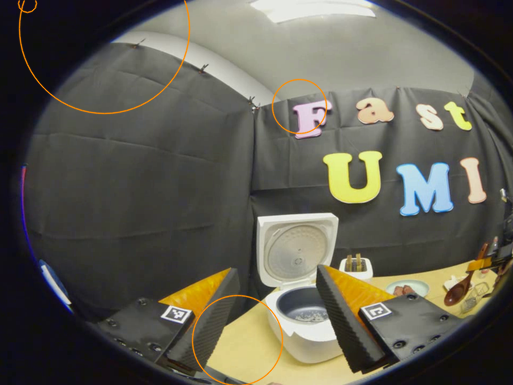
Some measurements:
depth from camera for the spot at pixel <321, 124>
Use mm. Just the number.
1042
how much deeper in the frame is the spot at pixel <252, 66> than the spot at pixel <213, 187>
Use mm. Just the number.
1213
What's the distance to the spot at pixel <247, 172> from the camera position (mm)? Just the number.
1258
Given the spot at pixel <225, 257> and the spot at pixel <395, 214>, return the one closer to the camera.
spot at pixel <395, 214>
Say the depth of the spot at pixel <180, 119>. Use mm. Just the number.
802
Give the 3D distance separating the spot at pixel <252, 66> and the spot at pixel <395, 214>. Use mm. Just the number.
3170
